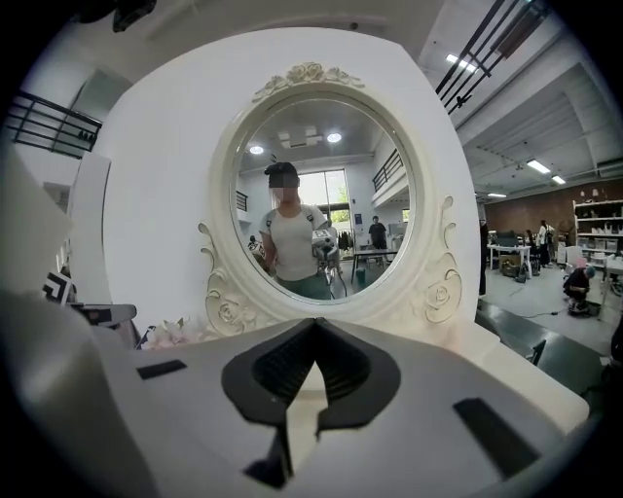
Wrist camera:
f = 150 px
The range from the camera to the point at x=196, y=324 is 341 millimetres.
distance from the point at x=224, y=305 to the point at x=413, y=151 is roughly 565 millimetres
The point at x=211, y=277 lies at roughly 315 millimetres from the camera.
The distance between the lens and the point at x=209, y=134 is 325 millimetres.
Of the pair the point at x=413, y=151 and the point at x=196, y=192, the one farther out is the point at x=196, y=192.
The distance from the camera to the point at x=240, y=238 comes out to 320 millimetres.
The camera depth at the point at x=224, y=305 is 302 millimetres.
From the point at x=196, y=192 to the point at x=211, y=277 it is 250 millimetres.
